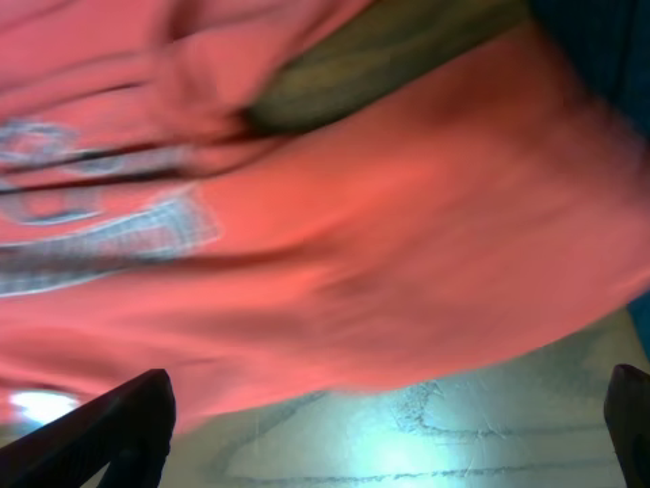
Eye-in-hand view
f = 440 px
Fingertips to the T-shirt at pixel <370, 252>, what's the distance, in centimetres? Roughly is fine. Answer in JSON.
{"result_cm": 18}

